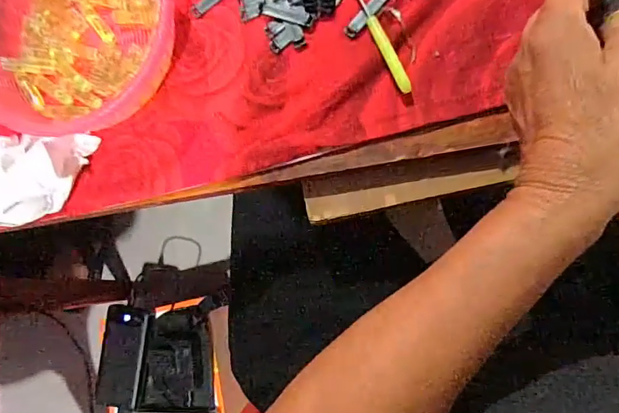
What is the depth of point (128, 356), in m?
0.71
